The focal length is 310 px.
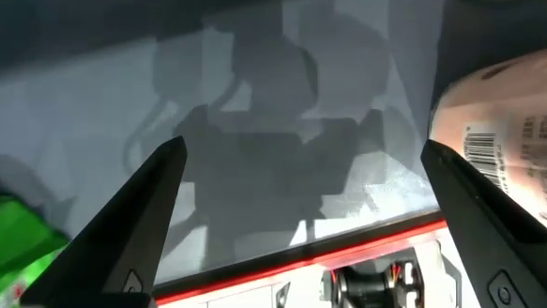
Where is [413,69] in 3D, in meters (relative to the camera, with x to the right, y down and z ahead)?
(0.080, -0.048, 0.175)

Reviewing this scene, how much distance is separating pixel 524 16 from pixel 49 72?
268 millimetres

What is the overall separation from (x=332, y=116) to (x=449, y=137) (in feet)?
0.20

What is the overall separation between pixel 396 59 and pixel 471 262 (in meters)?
0.12

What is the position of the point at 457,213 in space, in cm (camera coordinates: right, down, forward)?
(6.2, 2.0, 10.0)

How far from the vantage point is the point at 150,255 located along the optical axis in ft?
0.31

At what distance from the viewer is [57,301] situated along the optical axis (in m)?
0.06

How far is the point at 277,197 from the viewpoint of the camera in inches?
6.82

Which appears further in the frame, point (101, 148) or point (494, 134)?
point (101, 148)

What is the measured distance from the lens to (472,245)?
9.2 cm

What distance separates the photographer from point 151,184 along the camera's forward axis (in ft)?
0.33

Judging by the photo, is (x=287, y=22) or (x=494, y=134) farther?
(x=287, y=22)

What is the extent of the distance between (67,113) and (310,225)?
0.15 m

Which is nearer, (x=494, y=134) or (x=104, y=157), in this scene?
(x=494, y=134)

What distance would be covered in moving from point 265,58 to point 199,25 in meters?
0.04

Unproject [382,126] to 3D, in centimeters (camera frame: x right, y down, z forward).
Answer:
(6.3, -1.6, 17.5)

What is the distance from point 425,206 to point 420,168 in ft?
0.07

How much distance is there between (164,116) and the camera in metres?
0.17

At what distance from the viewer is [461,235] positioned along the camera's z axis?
98 millimetres

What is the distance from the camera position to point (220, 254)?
0.17 meters

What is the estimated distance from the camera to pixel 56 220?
0.17 m
